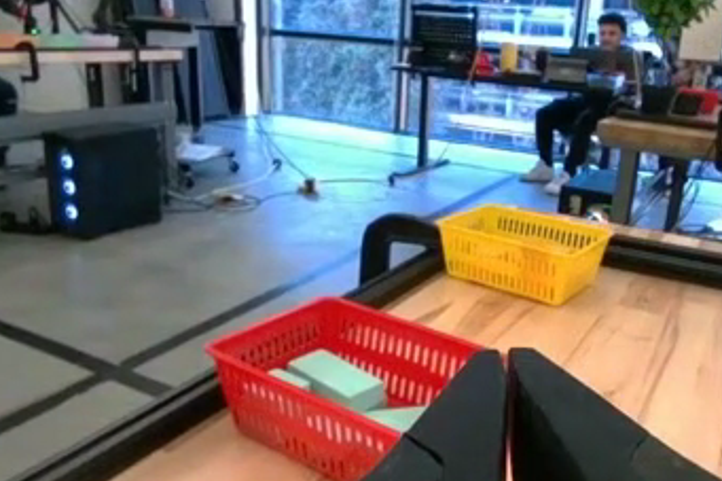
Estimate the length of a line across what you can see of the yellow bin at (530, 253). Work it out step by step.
Real size ≈ 16.1 cm
Opposite edges: (441, 232), (597, 269)
Size in pixels = √((597 - 441)² + (269 - 232)²) = 160 px
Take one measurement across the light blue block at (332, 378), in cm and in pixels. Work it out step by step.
Real size ≈ 6.3 cm
Opposite edges: (298, 361), (383, 403)
Size in pixels = √((383 - 298)² + (403 - 361)²) = 95 px
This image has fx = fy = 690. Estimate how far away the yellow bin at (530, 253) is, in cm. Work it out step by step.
Depth = focal length · real size / size in pixels = 690 · 16.1 / 160 = 69.4 cm
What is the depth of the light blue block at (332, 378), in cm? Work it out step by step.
Depth = focal length · real size / size in pixels = 690 · 6.3 / 95 = 45.8 cm
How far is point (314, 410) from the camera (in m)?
0.368
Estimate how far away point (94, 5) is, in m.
3.782
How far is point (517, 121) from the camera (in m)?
4.705
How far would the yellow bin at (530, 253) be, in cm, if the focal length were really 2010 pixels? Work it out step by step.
Depth = focal length · real size / size in pixels = 2010 · 16.1 / 160 = 202.3 cm
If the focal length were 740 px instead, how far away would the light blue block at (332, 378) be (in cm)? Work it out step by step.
Depth = focal length · real size / size in pixels = 740 · 6.3 / 95 = 49.1 cm
